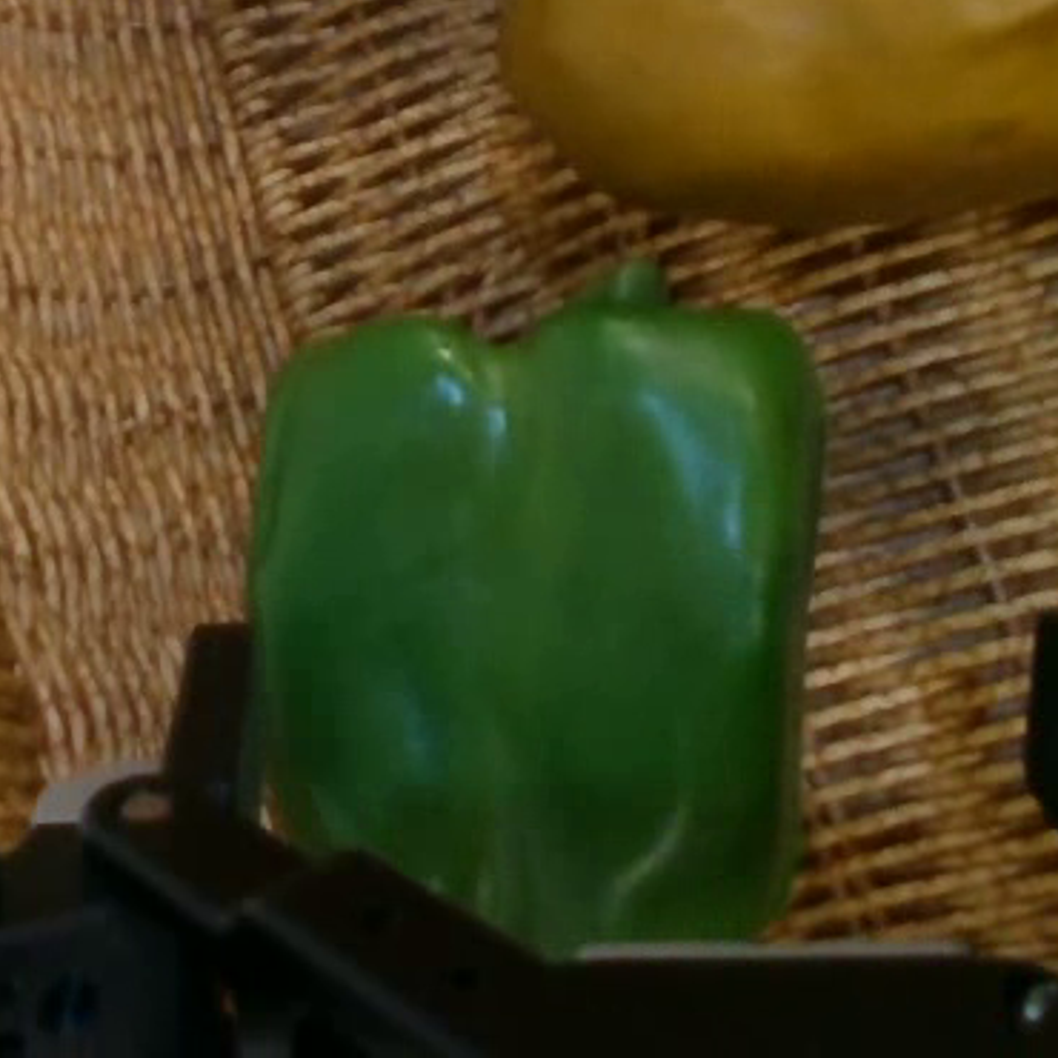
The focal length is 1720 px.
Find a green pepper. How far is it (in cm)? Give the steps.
Location: (530, 570)
Edges: (248, 588), (802, 620)
Size in pixels = sqrt((802 - 248)^2 + (620 - 588)^2) = 555 px
True size: about 6.4 cm
Depth = focal length * true size / size in pixels = 1720 * 6.4 / 555 = 19.8 cm
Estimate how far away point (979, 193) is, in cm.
20.8
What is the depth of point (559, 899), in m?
0.19
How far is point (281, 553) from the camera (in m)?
0.21
